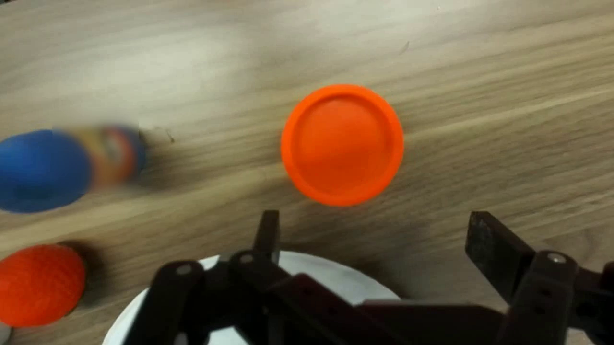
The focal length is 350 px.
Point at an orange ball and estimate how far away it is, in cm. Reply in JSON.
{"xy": [43, 270], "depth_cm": 17.9}
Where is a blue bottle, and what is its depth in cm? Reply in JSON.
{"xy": [58, 163], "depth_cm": 13.6}
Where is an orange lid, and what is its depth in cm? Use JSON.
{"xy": [342, 137], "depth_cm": 14.8}
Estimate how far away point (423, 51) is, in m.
0.191
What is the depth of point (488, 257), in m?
0.142
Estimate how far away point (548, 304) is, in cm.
8.7
